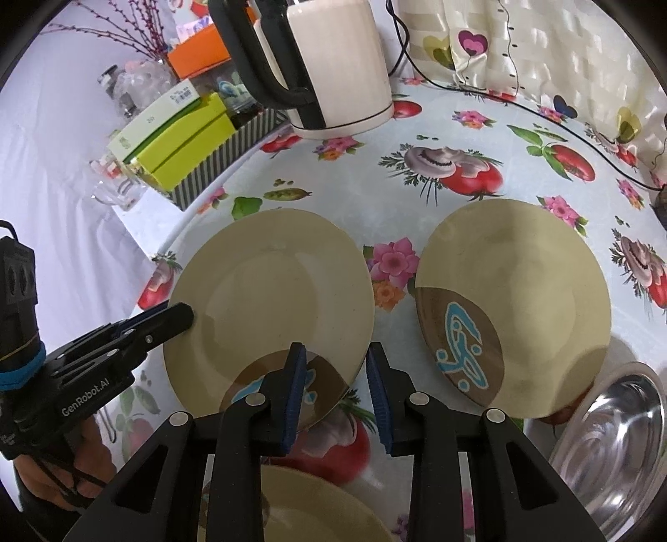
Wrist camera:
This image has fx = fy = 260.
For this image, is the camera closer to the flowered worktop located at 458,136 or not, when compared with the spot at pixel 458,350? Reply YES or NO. NO.
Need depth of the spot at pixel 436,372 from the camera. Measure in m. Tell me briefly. The spot at pixel 436,372 is at a depth of 0.137 meters.
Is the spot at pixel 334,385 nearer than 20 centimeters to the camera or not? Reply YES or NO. YES.
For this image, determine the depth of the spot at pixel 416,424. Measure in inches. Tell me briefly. The spot at pixel 416,424 has a depth from the camera of 2.7 inches.
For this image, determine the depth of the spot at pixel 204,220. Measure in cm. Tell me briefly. The estimated depth of the spot at pixel 204,220 from the camera is 26.7 centimeters.
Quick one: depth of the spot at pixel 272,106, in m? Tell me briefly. Relative to the camera, the spot at pixel 272,106 sits at a depth of 0.207 meters.
